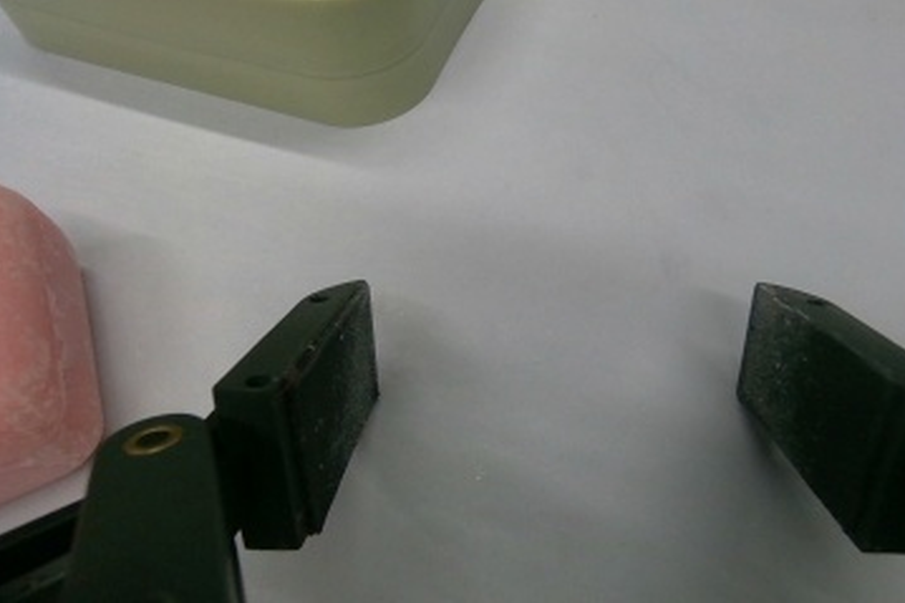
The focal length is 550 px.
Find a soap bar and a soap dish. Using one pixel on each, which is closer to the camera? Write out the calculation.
Soap bar: at (23, 339), depth ≈ 8.4 cm
Soap dish: at (270, 46), depth ≈ 12.0 cm
Depths: 8.4 < 12.0
Closer to the camera: soap bar
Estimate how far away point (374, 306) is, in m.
0.112
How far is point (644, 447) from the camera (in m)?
0.099
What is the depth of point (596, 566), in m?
0.090
